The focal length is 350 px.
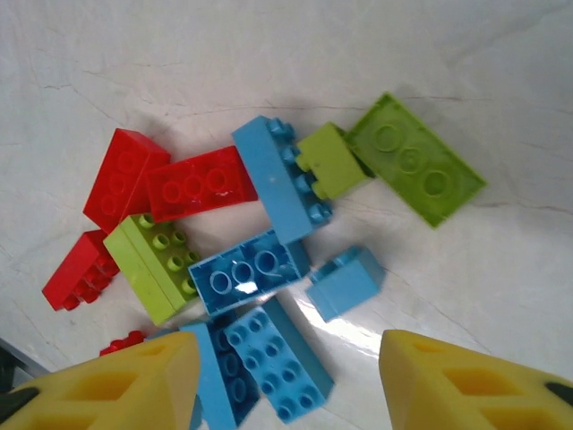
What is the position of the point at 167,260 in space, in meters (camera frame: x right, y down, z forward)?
(-0.068, 0.026, 0.209)

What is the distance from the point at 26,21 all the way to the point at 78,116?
0.296 feet

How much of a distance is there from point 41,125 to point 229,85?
0.560 feet

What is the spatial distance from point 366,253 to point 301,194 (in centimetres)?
4.6

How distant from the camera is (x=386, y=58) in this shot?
0.588ft

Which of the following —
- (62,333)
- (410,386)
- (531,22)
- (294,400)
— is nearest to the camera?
(410,386)

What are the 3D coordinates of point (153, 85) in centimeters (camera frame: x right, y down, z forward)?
(-8.6, -8.7, 23.3)

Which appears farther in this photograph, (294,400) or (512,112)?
(294,400)

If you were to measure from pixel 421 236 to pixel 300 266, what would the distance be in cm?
6.4

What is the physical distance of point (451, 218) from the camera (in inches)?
6.87

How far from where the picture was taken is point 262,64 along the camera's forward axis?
0.204 meters

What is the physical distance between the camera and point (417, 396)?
6.7 cm

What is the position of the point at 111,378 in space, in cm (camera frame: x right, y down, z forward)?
(-3.5, 3.3, 7.1)

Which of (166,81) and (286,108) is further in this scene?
(166,81)

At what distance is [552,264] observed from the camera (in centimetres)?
16.1

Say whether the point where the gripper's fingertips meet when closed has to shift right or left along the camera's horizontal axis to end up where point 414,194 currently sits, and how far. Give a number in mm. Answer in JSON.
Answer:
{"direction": "right", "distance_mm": 63}

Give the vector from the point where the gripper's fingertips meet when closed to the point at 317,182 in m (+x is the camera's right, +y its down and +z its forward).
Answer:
(0.015, -0.051, 0.078)

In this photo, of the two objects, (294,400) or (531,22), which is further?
(294,400)

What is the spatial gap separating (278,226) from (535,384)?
0.125 m

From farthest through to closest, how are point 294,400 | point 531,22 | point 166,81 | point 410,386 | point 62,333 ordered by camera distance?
1. point 62,333
2. point 166,81
3. point 294,400
4. point 531,22
5. point 410,386

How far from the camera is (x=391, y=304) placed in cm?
18.9

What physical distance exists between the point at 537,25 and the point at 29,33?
33.6 cm

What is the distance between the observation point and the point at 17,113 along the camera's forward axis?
0.284 metres

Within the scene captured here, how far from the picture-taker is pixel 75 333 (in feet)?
0.926

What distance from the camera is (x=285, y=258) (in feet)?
0.633

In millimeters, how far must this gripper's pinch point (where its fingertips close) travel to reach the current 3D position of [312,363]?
120

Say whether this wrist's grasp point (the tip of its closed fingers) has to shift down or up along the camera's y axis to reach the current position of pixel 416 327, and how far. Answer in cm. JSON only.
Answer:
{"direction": "down", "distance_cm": 2.4}
